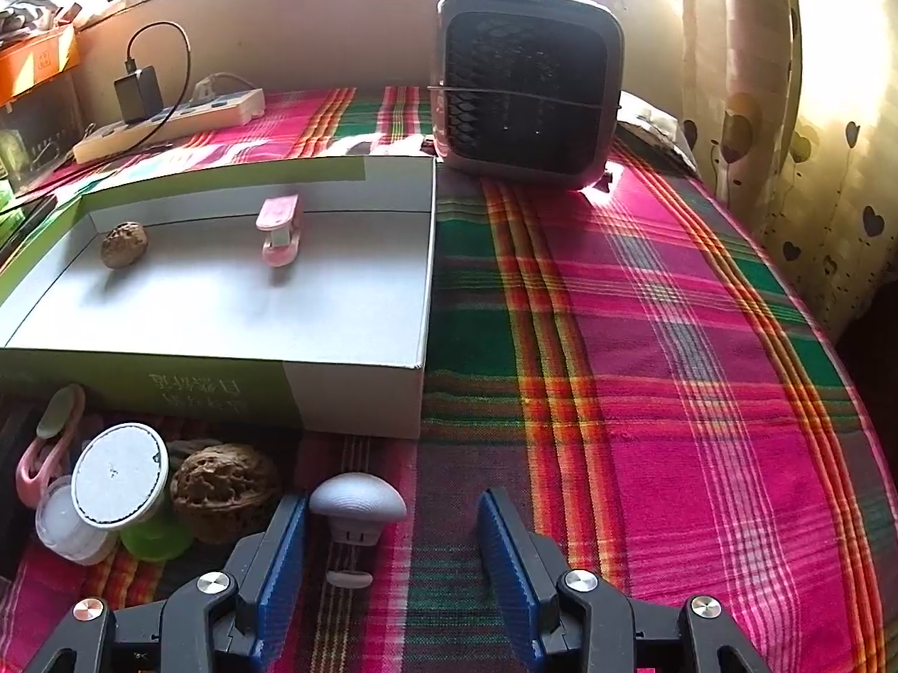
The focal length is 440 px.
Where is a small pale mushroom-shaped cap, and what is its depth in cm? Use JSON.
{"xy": [357, 502], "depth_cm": 10.4}
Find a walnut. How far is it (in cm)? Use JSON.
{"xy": [226, 487], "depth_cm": 10.7}
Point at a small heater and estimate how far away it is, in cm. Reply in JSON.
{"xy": [527, 60], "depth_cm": 18.7}
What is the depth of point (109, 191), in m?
0.22
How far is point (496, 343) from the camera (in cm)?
16.8
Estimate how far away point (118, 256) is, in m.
0.20
